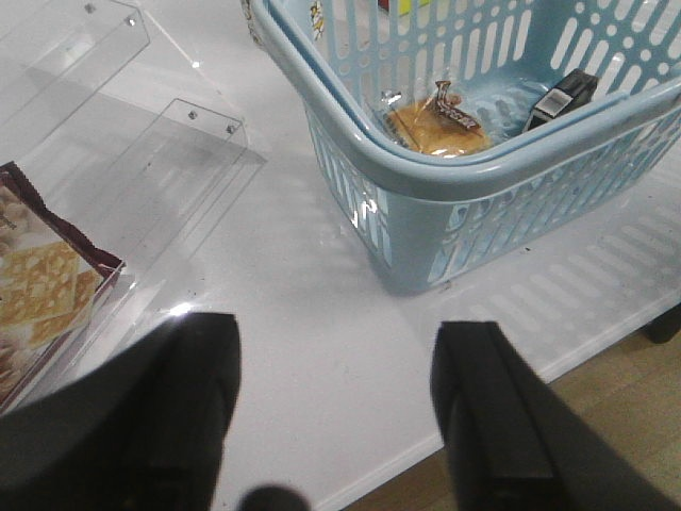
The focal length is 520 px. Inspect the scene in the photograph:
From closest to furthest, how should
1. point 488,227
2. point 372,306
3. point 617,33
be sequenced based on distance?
point 488,227
point 372,306
point 617,33

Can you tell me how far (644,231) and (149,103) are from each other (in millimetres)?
491

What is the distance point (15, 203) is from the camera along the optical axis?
0.341 m

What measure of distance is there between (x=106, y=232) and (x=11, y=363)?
13.9 cm

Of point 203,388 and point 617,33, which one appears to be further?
point 617,33

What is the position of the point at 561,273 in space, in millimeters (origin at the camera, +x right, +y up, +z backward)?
(178, -33, -425)

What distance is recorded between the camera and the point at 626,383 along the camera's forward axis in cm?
113.5

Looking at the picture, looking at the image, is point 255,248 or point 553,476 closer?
point 553,476

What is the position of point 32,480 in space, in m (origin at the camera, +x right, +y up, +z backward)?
(-0.037, -0.030, -0.062)

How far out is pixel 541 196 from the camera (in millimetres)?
351

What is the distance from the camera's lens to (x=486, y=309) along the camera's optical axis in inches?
16.14

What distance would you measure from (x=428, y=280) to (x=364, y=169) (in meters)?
0.157

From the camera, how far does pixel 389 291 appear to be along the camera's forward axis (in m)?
0.421

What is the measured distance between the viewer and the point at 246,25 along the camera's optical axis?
24.63 inches

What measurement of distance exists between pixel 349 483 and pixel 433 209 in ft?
0.629

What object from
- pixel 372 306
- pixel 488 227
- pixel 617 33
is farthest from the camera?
pixel 617 33

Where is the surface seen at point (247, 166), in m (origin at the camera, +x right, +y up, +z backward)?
(-0.090, 0.063, -0.501)

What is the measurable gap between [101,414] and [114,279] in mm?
373

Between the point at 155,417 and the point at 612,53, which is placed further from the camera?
the point at 612,53

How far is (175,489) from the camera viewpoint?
74 mm

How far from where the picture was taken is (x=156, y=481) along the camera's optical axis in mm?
74

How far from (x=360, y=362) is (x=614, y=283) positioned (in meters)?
0.213

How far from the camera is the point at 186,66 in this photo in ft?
1.929
